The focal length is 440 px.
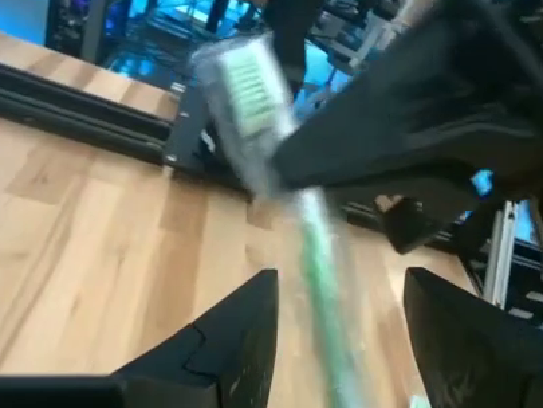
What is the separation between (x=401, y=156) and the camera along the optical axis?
0.405 ft

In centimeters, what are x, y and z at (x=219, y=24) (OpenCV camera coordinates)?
(-33.7, -117.2, 288.8)

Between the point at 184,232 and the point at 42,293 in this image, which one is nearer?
the point at 42,293

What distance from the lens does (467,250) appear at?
597 mm

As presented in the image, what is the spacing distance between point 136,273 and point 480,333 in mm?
343

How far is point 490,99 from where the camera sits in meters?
0.125

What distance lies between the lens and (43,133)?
0.474 meters

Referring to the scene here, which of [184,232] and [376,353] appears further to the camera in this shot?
[184,232]

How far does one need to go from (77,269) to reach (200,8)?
296.5 centimetres

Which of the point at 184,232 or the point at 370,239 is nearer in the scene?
the point at 184,232

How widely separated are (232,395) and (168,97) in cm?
62.3

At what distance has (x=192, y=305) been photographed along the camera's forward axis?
37.0 cm

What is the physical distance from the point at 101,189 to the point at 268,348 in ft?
1.282

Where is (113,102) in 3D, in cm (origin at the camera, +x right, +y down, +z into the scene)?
(-18.8, -12.1, 53.8)

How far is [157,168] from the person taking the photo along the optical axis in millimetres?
500

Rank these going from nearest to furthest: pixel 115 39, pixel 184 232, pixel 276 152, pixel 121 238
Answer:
1. pixel 276 152
2. pixel 121 238
3. pixel 184 232
4. pixel 115 39

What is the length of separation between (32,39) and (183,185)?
2342 millimetres

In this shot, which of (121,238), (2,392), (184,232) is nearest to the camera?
(2,392)

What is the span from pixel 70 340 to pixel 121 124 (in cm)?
28.5

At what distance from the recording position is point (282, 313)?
0.400 metres

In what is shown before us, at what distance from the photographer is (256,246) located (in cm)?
46.0

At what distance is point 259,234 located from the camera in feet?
1.570

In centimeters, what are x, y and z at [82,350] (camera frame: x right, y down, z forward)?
(-12.9, 10.1, 30.6)
